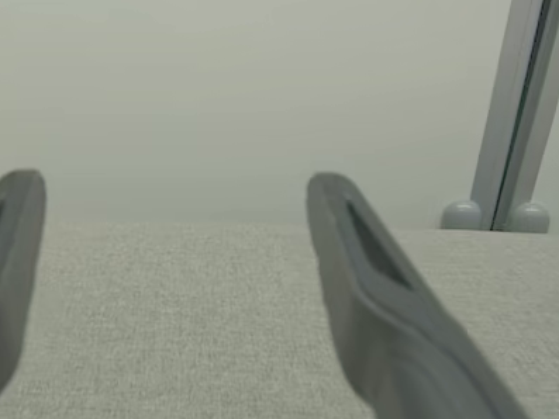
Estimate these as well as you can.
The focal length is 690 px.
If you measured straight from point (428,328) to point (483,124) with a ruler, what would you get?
The straight-line distance between point (428,328) and point (483,124) is 67.7 cm.

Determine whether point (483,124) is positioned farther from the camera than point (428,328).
Yep.

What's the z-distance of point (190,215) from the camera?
Measured from the camera, point (190,215) is 75.2 cm away.

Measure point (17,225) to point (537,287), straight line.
Point (537,287) lies at a distance from point (17,225) of about 35.7 cm.

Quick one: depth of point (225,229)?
Seen from the camera, point (225,229) lies at a depth of 44.2 cm.

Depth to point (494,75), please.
Along the camera's viewing axis, point (494,75) is 69.6 cm out.

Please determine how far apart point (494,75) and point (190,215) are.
Measured point to point, point (494,75) and point (190,215) are 34.1 cm apart.

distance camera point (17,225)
From where the picture was taken, point (17,225) is about 8.8 cm away.

